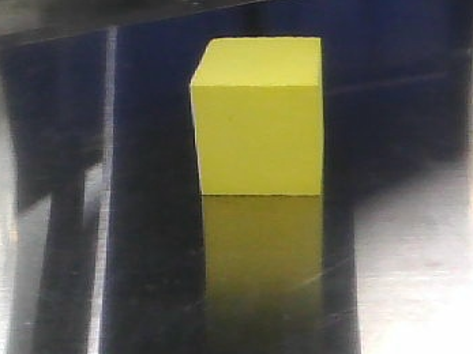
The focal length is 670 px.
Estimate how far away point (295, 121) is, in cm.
31.3
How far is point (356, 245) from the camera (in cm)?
29.6
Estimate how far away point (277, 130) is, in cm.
31.5
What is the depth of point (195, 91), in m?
0.309
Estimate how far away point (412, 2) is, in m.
0.834
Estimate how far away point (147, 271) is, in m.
0.283
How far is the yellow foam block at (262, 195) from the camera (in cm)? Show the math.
Endpoints: (202, 195), (323, 195)
Actual size ≈ 5.9 cm
Size in the image = 323 − 202 = 121 px
Distance from the camera = focal length × actual size ÷ size in the image = 670 × 5.9 ÷ 121 = 32.7 cm
